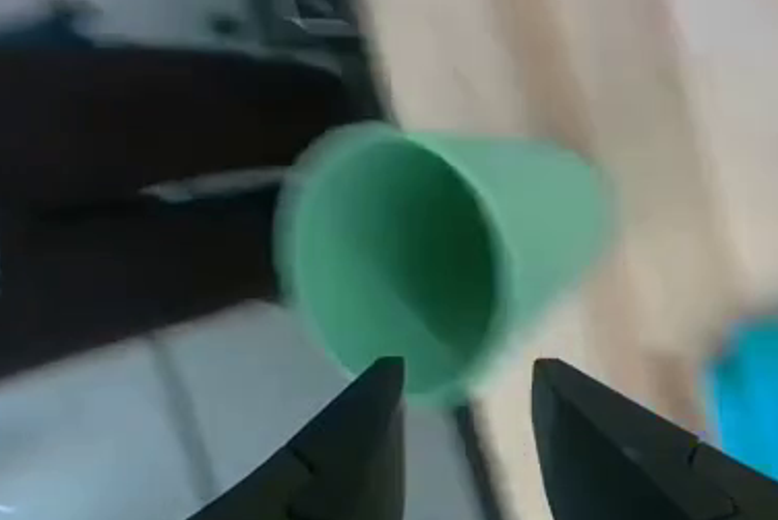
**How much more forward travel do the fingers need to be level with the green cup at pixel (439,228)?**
That'd be 0.154 metres.

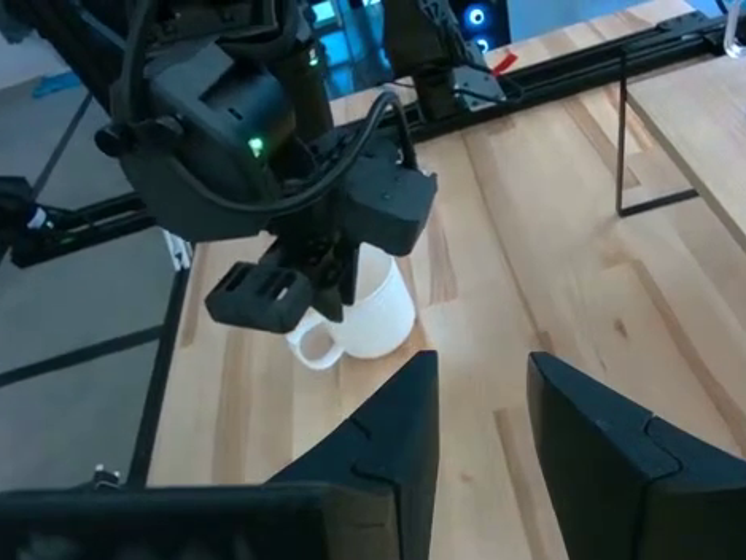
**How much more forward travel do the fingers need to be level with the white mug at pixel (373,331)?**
That'd be 0.315 metres.

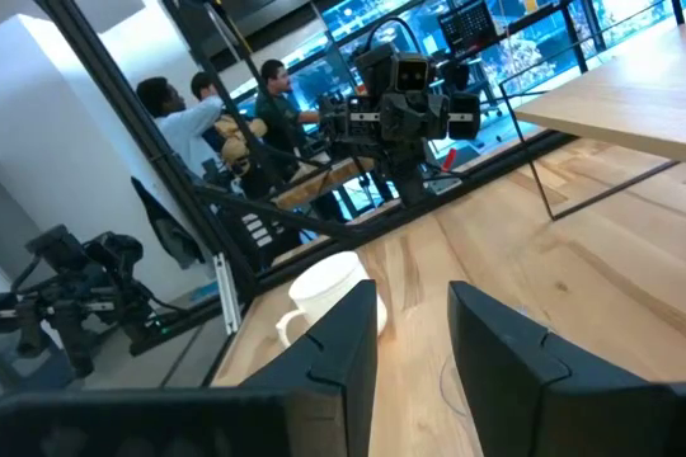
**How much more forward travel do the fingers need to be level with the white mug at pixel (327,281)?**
That'd be 0.298 metres.

